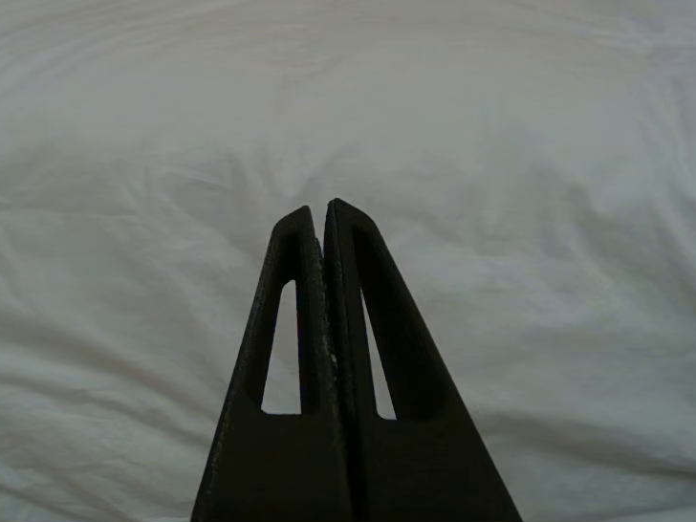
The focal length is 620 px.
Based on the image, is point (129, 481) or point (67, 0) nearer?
point (129, 481)

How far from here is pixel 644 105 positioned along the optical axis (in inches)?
20.22

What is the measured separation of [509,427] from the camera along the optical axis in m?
0.480

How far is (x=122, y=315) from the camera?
478mm

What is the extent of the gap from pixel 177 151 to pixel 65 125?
0.099 meters

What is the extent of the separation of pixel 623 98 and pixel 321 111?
0.781ft

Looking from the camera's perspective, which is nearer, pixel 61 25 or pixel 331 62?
pixel 331 62

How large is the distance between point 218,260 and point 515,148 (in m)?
0.240

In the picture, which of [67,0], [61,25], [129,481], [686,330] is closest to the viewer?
[686,330]

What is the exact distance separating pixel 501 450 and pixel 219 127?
32.9cm

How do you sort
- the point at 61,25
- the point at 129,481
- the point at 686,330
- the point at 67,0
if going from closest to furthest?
1. the point at 686,330
2. the point at 129,481
3. the point at 61,25
4. the point at 67,0

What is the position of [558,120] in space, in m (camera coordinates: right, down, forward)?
(0.159, -0.108, 0.495)

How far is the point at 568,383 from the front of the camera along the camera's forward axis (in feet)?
1.557

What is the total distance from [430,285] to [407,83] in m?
0.169

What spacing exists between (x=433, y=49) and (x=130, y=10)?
339 mm

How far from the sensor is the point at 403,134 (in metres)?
0.485

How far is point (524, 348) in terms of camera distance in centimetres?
47.2

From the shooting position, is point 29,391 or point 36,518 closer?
point 29,391

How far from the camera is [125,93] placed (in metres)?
0.500

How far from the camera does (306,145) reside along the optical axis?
1.564ft

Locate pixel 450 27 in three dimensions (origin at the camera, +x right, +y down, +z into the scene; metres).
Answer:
(0.098, -0.228, 0.614)

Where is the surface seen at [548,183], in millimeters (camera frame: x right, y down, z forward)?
(145, -58, 476)

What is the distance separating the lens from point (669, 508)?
50.8 centimetres
